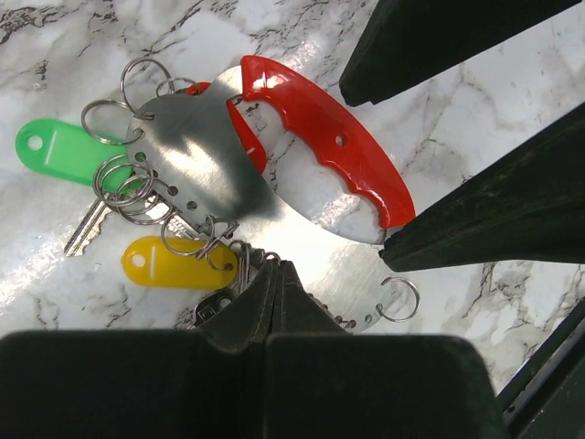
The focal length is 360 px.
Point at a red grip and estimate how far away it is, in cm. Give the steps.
Location: (344, 146)
Opposite edges: (314, 152), (350, 113)
Apparent span = √((350 - 314)² + (152 - 113)²) = 53 px
True span ≈ 2.6 cm
Depth = focal length · true span / apparent span = 360 · 2.6 / 53 = 17.7 cm
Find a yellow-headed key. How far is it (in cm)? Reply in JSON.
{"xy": [151, 265], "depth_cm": 15.6}
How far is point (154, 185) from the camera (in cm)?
15.3
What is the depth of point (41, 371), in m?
0.032
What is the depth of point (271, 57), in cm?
16.9
